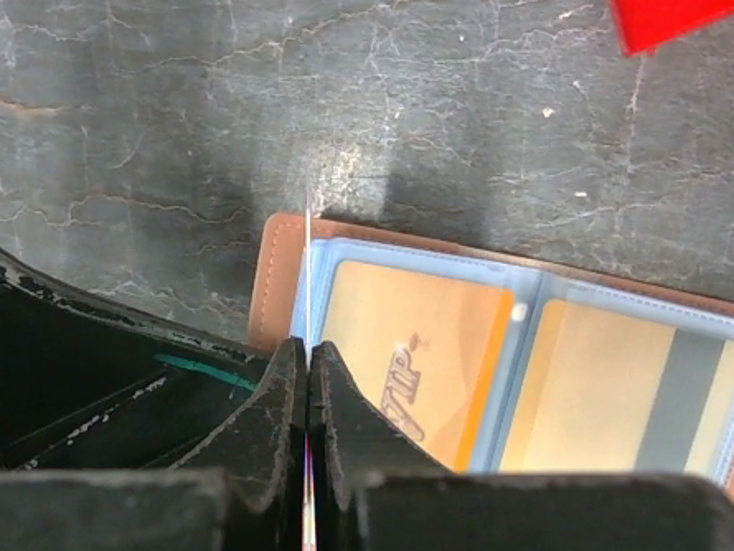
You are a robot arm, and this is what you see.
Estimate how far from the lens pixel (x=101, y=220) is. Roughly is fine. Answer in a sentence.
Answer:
Its depth is about 23 cm.
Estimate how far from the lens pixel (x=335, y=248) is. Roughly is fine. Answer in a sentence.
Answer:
Its depth is about 19 cm.
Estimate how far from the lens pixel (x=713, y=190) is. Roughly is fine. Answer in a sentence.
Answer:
Its depth is about 19 cm.
